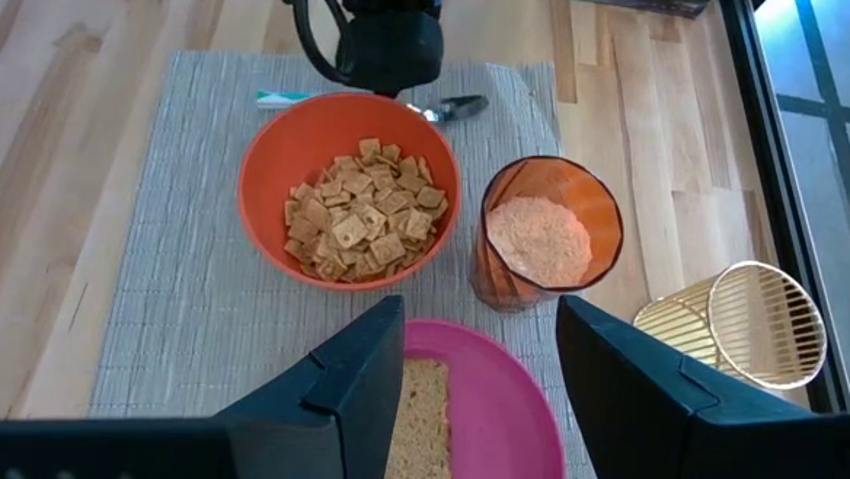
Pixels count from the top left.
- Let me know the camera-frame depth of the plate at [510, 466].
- 33.1 cm
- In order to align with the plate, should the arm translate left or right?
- right
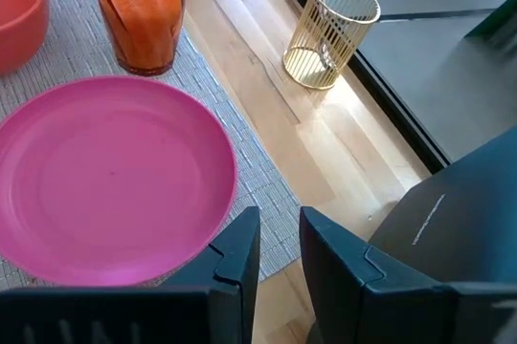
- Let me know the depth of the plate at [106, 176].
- 26.8 cm
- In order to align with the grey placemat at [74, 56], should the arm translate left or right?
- left
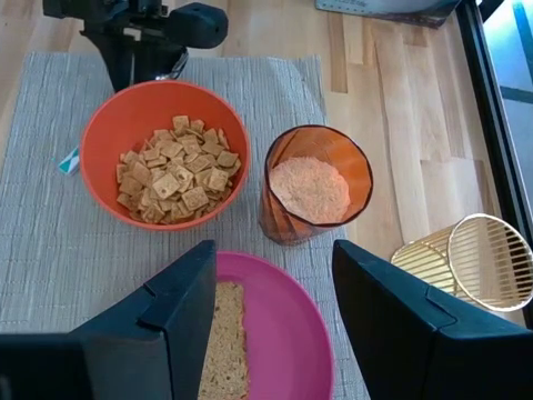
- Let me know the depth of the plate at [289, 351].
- 33.3 cm
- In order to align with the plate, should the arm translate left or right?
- right
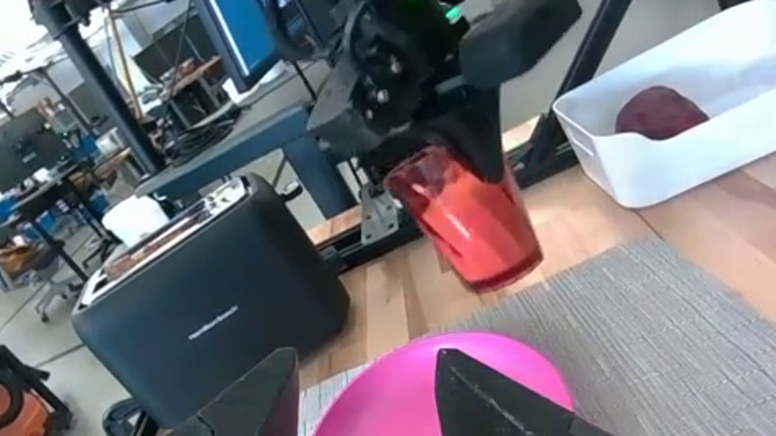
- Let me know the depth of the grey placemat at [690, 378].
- 32.3 cm
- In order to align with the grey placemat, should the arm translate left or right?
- right
